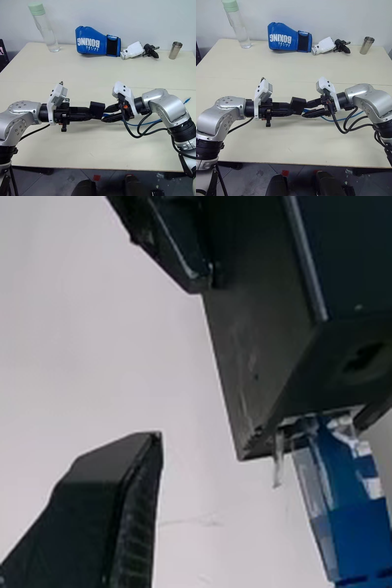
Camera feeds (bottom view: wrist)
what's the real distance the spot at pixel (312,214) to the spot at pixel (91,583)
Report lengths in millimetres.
about 44 millimetres
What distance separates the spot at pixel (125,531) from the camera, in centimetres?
about 7.5 centimetres
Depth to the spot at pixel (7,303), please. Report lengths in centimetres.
about 29.3 centimetres
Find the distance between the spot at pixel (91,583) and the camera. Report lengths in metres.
about 0.067 metres
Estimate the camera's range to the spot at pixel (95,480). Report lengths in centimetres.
about 8.1 centimetres
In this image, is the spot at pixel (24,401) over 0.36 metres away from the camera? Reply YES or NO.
NO
